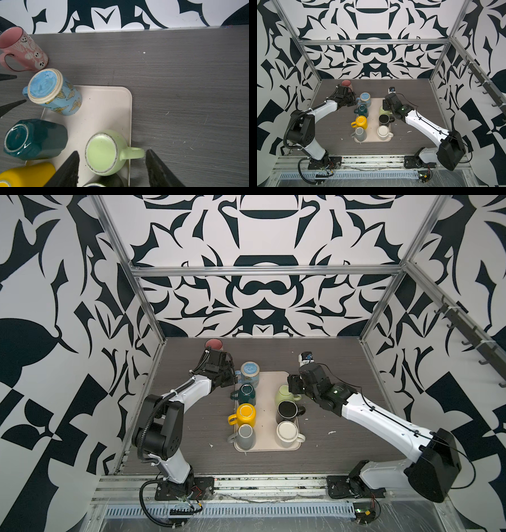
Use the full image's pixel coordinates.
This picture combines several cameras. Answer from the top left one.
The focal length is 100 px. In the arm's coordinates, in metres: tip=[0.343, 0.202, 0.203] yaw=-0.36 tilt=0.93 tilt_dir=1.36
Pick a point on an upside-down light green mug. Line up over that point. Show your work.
Upside-down light green mug: pixel (103, 151)
Going straight down, the gripper lands at: (122, 151)
Gap right in the image ≈ -0.032 m
Gap up in the image ≈ 0.000 m
Image right, in the arm's axes = (cos(yaw), sin(yaw)) = (cos(-0.36), sin(-0.36)) = (0.936, -0.352)
Image up, in the arm's axes = (-sin(yaw), cos(yaw)) = (0.352, 0.936)
Move = gap right × image right + gap up × image up = -0.032 × (0.936, -0.352) + 0.000 × (0.352, 0.936) = (-0.030, 0.011) m
New position = tip + move = (0.343, 0.202) + (-0.030, 0.011) = (0.313, 0.213) m
Distance to move = √((-0.030)² + 0.011²) = 0.032 m
Lined up to begin with (within 0.02 m)? 0.032 ≥ 0.02, so no
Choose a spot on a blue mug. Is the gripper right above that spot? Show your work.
Blue mug: pixel (54, 92)
Going straight down, the gripper lands at: (122, 151)
Gap right in the image ≈ -0.137 m
Gap up in the image ≈ 0.106 m
Image right, in the arm's axes = (cos(yaw), sin(yaw)) = (cos(-0.36), sin(-0.36)) = (0.936, -0.352)
Image up, in the arm's axes = (-sin(yaw), cos(yaw)) = (0.352, 0.936)
Move = gap right × image right + gap up × image up = -0.137 × (0.936, -0.352) + 0.106 × (0.352, 0.936) = (-0.091, 0.147) m
New position = tip + move = (0.343, 0.202) + (-0.091, 0.147) = (0.252, 0.349) m
Distance to move = √((-0.091)² + 0.147²) = 0.173 m
Lined up (within 0.02 m)? 0.173 ≥ 0.02, so no
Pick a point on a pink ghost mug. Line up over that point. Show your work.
Pink ghost mug: pixel (22, 48)
Going straight down, the gripper lands at: (122, 151)
Gap right in the image ≈ -0.294 m
Gap up in the image ≈ 0.265 m
Image right, in the arm's axes = (cos(yaw), sin(yaw)) = (cos(-0.36), sin(-0.36)) = (0.936, -0.352)
Image up, in the arm's axes = (-sin(yaw), cos(yaw)) = (0.352, 0.936)
Move = gap right × image right + gap up × image up = -0.294 × (0.936, -0.352) + 0.265 × (0.352, 0.936) = (-0.182, 0.352) m
New position = tip + move = (0.343, 0.202) + (-0.182, 0.352) = (0.161, 0.554) m
Distance to move = √((-0.182)² + 0.352²) = 0.396 m
Lined up to begin with (within 0.02 m)? 0.396 ≥ 0.02, so no
